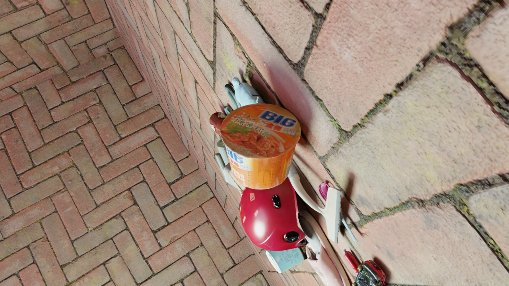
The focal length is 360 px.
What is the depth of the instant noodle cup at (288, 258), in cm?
111.2
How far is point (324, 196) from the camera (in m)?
0.71
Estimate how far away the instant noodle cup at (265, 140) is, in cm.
71.3
